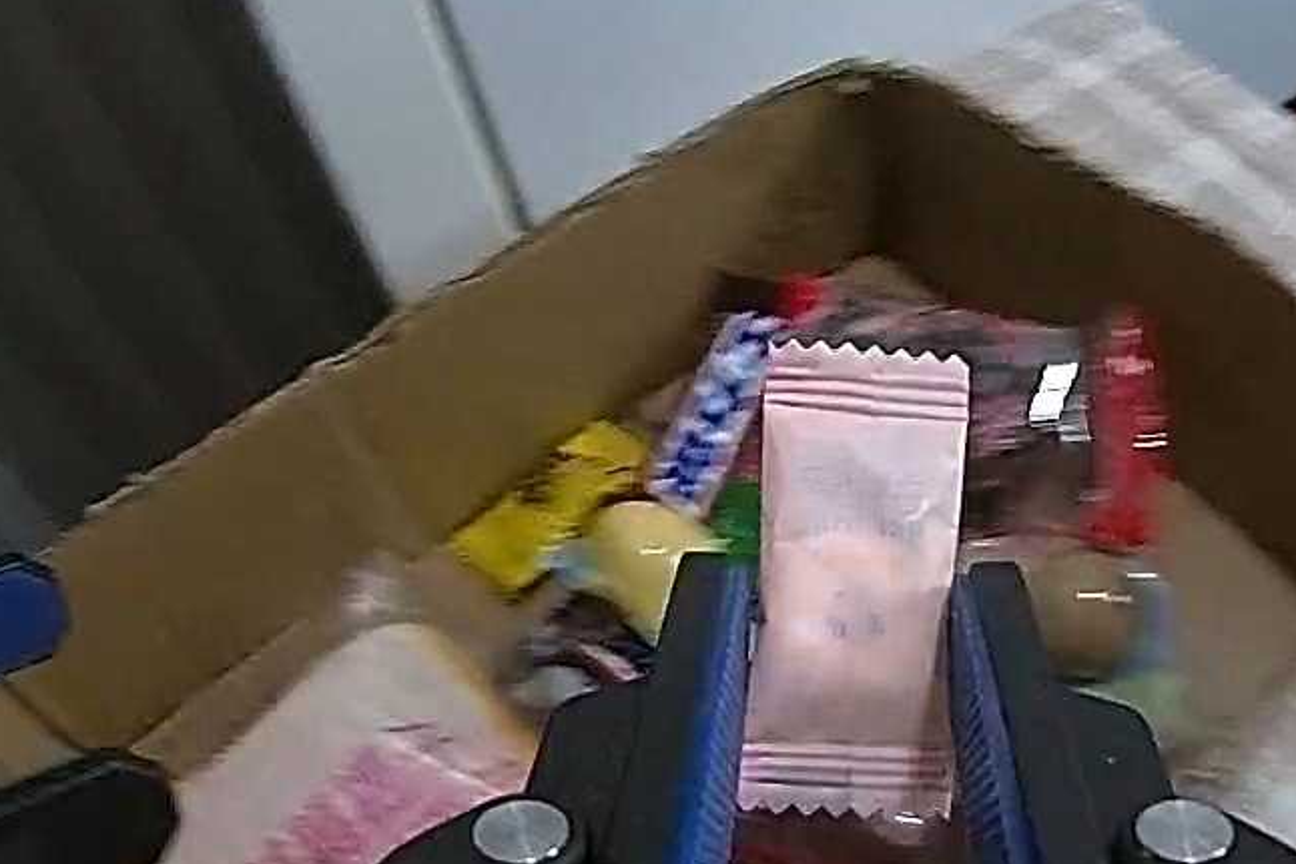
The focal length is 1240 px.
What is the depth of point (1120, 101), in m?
0.353
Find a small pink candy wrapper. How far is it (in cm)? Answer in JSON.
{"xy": [861, 432], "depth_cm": 13.4}
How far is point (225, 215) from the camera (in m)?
0.410
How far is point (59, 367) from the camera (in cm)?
40.2
